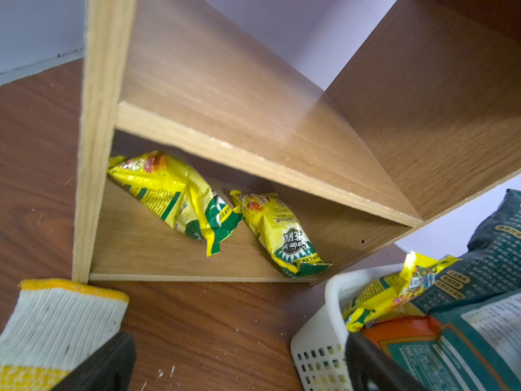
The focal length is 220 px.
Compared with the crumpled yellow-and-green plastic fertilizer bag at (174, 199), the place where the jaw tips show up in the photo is lower.
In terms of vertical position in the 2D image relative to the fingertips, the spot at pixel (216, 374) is further down.
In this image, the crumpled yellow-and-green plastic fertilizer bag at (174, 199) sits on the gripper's left.
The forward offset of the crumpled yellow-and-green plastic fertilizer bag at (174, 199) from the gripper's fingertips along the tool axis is 0.151 metres.
